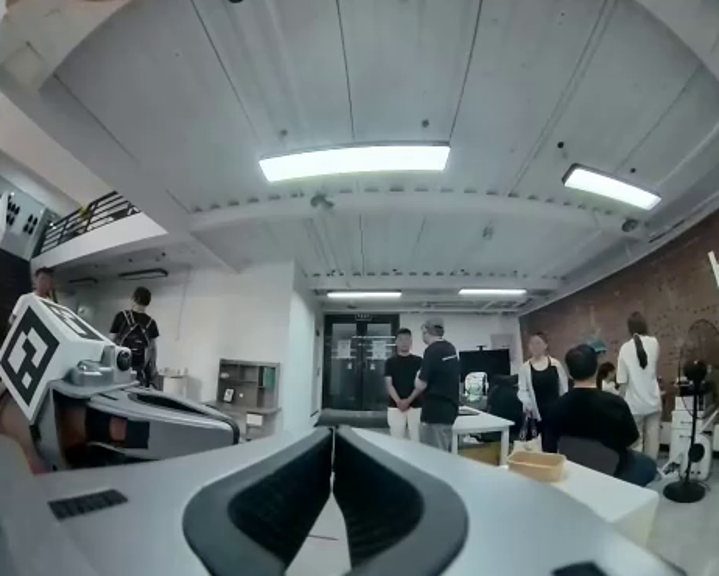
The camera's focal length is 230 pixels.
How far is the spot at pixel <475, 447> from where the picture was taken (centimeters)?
around 188.8 cm

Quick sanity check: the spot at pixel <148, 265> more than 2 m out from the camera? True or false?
true

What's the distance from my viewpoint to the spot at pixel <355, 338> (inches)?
around 208.6 in

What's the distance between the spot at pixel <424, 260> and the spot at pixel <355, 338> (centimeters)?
around 249.5 cm

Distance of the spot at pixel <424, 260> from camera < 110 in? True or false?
false

